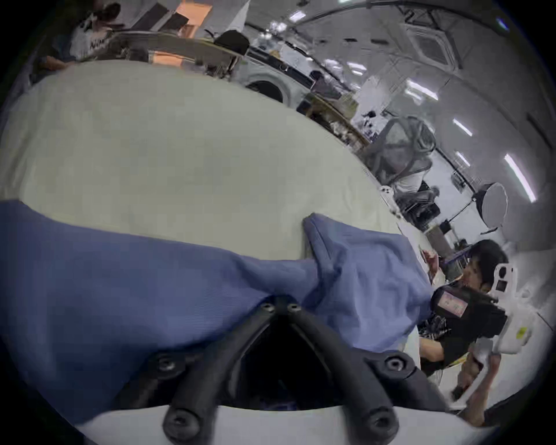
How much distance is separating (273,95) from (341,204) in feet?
4.070

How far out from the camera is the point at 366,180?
59.9 cm

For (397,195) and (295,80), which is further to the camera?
(397,195)

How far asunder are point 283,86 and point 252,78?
0.794 ft

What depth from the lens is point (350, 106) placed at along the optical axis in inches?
46.82

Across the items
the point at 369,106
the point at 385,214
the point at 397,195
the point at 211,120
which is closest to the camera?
the point at 211,120

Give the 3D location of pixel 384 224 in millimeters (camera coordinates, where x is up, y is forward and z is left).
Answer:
(-3, 375, -279)

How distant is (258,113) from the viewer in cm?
36.7

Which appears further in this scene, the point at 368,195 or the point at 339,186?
the point at 368,195

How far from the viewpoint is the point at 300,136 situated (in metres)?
0.430

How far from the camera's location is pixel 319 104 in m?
1.131

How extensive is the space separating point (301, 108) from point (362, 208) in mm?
1295

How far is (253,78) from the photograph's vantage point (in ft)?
2.889

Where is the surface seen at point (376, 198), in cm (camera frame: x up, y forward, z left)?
(8.2, 49.5, -33.3)

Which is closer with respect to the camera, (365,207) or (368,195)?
(365,207)

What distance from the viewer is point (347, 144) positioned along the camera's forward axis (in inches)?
50.30

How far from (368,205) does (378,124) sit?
701.5cm

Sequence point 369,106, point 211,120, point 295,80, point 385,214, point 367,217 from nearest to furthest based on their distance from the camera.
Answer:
1. point 211,120
2. point 367,217
3. point 385,214
4. point 295,80
5. point 369,106

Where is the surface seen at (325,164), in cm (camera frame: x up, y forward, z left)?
(14.1, 37.0, -11.3)

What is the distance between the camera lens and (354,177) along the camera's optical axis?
481 mm

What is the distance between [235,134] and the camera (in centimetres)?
22.0

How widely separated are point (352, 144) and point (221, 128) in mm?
1399

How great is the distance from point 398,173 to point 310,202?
4.283 ft
